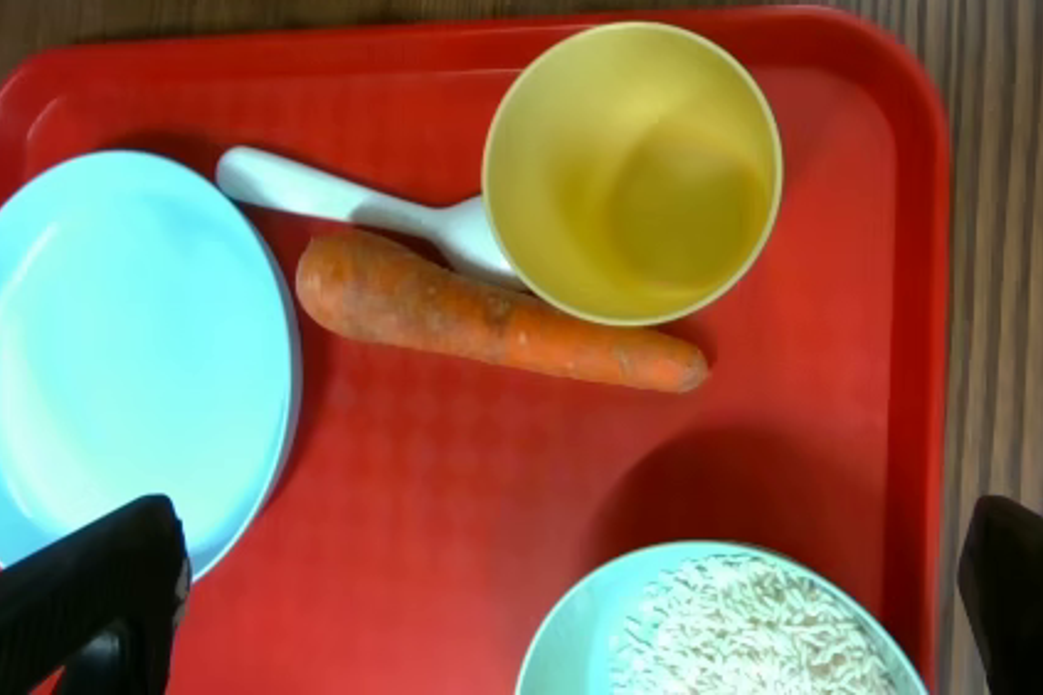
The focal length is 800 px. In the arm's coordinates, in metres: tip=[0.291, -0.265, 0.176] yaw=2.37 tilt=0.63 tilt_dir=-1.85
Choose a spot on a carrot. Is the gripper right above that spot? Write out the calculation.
Carrot: pixel (378, 296)
Going straight down, the gripper lands at: (755, 404)
Gap right in the image ≈ -0.119 m
Gap up in the image ≈ 0.033 m
Image right, in the arm's axes = (cos(yaw), sin(yaw)) = (cos(2.37), sin(2.37)) = (-0.717, 0.697)
Image up, in the arm's axes = (-sin(yaw), cos(yaw)) = (-0.697, -0.717)
Move = gap right × image right + gap up × image up = -0.119 × (-0.717, 0.697) + 0.033 × (-0.697, -0.717) = (0.062, -0.107) m
New position = tip + move = (0.291, -0.265) + (0.062, -0.107) = (0.353, -0.372) m
Distance to move = √(0.062² + (-0.107)²) = 0.124 m
Lined up (within 0.02 m)? 0.124 ≥ 0.02, so no
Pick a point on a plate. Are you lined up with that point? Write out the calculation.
Plate: pixel (117, 363)
Going straight down, the gripper lands at: (755, 404)
Gap right in the image ≈ -0.266 m
Gap up in the image ≈ 0.006 m
Image right, in the arm's axes = (cos(yaw), sin(yaw)) = (cos(2.37), sin(2.37)) = (-0.717, 0.697)
Image up, in the arm's axes = (-sin(yaw), cos(yaw)) = (-0.697, -0.717)
Move = gap right × image right + gap up × image up = -0.266 × (-0.717, 0.697) + 0.006 × (-0.697, -0.717) = (0.187, -0.190) m
New position = tip + move = (0.291, -0.265) + (0.187, -0.190) = (0.478, -0.455) m
Distance to move = √(0.187² + (-0.190)²) = 0.267 m
Lined up (within 0.02 m)? 0.267 ≥ 0.02, so no
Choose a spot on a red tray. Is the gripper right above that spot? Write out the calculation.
Red tray: pixel (477, 476)
Going straight down, the gripper lands at: (755, 404)
Gap right in the image ≈ -0.100 m
Gap up in the image ≈ -0.030 m
Image right, in the arm's axes = (cos(yaw), sin(yaw)) = (cos(2.37), sin(2.37)) = (-0.717, 0.697)
Image up, in the arm's axes = (-sin(yaw), cos(yaw)) = (-0.697, -0.717)
Move = gap right × image right + gap up × image up = -0.100 × (-0.717, 0.697) + (-0.030) × (-0.697, -0.717) = (0.093, -0.048) m
New position = tip + move = (0.291, -0.265) + (0.093, -0.048) = (0.384, -0.313) m
Distance to move = √(0.093² + (-0.048)²) = 0.105 m
Lined up (within 0.02 m)? 0.105 ≥ 0.02, so no
